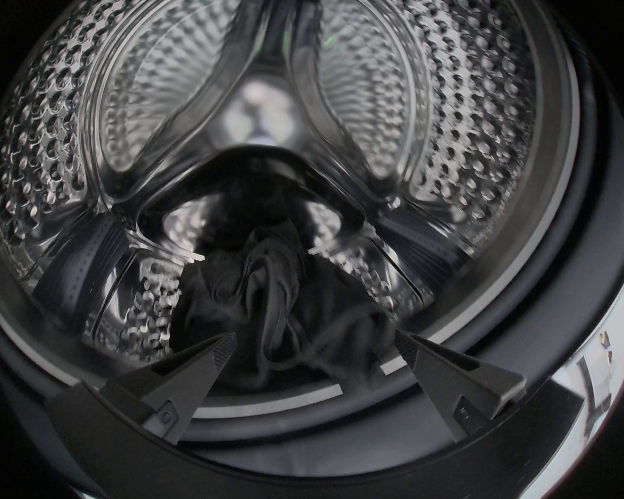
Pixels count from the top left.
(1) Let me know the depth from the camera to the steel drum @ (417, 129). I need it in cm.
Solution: about 21.6 centimetres
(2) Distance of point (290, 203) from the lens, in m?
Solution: about 0.245 metres
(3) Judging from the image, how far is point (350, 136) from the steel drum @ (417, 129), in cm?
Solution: about 13.3 centimetres
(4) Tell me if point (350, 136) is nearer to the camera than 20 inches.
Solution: yes
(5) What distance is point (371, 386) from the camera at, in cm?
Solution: about 9.4 centimetres
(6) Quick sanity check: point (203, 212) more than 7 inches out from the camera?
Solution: yes
